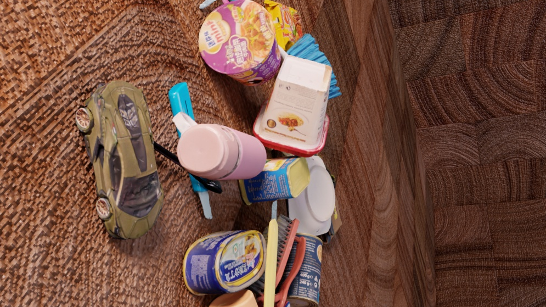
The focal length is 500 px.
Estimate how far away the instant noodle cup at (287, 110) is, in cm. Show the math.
Edges: (311, 60), (284, 152)
Physical span across the view ≈ 15.0 cm
Apparent span = sqrt((311 - 284)^2 + (152 - 60)^2) = 96 px
Depth = focal length * physical span / apparent span = 500 * 15.0 / 96 = 78.1 cm
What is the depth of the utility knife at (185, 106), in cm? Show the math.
Edges: (177, 83), (206, 218)
Physical span across the view ≈ 17.6 cm
Apparent span = sqrt((206 - 177)^2 + (218 - 83)^2) = 138 px
Depth = focal length * physical span / apparent span = 500 * 17.6 / 138 = 63.8 cm
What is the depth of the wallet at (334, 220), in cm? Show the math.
Edges: (338, 208), (322, 241)
Physical span across the view ≈ 8.1 cm
Apparent span = sqrt((338 - 322)^2 + (241 - 208)^2) = 37 px
Depth = focal length * physical span / apparent span = 500 * 8.1 / 37 = 109.5 cm
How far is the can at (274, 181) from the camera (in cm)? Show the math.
Edges: (238, 185), (309, 174)
Physical span across the view ≈ 11.4 cm
Apparent span = sqrt((309 - 238)^2 + (185 - 174)^2) = 72 px
Depth = focal length * physical span / apparent span = 500 * 11.4 / 72 = 79.2 cm
